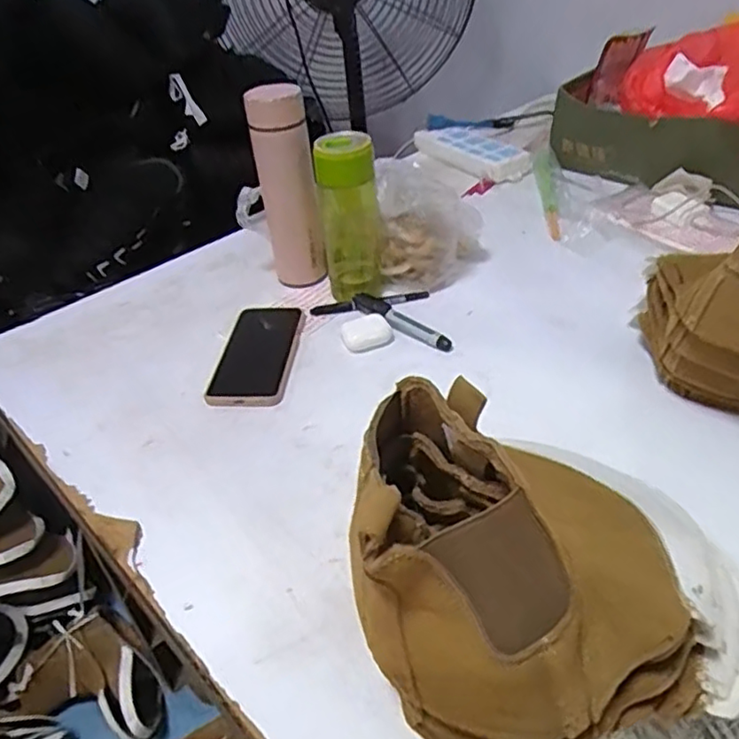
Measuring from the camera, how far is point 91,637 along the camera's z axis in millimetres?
1174

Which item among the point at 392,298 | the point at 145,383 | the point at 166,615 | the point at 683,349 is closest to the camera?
the point at 166,615

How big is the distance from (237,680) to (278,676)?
2.7 centimetres

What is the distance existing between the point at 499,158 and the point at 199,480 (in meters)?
0.74

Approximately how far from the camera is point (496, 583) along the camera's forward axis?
26.9 cm

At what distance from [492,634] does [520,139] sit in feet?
3.60

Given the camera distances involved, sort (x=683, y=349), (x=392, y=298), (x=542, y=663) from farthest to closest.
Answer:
1. (x=392, y=298)
2. (x=683, y=349)
3. (x=542, y=663)

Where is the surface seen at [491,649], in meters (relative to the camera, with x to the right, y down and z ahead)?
(0.053, 0.123, 0.282)

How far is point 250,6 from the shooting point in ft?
4.27

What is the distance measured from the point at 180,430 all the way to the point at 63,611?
2.811 ft

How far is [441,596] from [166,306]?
63.5cm

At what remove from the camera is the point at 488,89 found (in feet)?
4.99

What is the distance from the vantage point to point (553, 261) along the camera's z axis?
0.84 m

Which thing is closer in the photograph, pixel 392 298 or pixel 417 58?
pixel 392 298

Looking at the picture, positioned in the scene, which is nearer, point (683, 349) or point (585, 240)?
point (683, 349)

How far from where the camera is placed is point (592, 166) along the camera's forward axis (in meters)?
1.02

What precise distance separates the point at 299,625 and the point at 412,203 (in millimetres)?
465

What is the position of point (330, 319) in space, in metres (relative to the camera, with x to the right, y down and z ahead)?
(-0.046, -0.060, 0.768)

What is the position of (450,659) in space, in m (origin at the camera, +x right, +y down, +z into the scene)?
(0.037, 0.132, 0.293)

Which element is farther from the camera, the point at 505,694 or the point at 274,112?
the point at 274,112

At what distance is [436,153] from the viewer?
1122mm

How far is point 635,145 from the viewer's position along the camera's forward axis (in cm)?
97.5

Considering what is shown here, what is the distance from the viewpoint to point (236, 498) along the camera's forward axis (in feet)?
1.85
